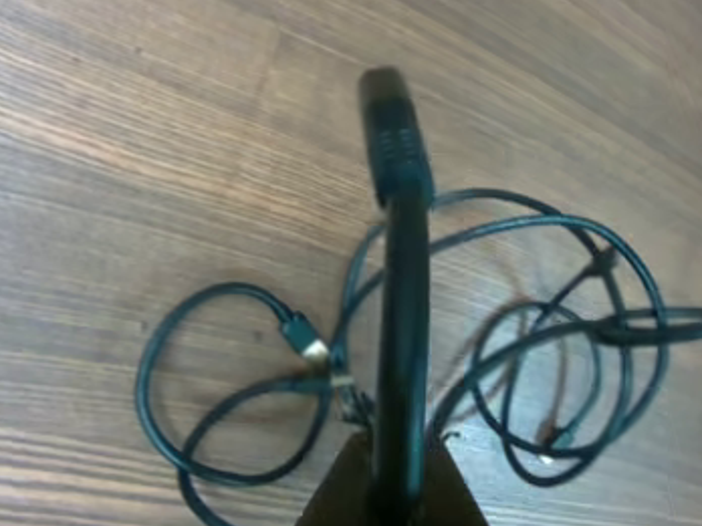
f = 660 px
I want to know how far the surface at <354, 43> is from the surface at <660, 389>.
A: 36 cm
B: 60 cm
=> A
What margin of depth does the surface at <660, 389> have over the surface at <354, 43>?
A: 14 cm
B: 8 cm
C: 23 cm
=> A
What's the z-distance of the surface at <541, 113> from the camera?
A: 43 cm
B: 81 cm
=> A
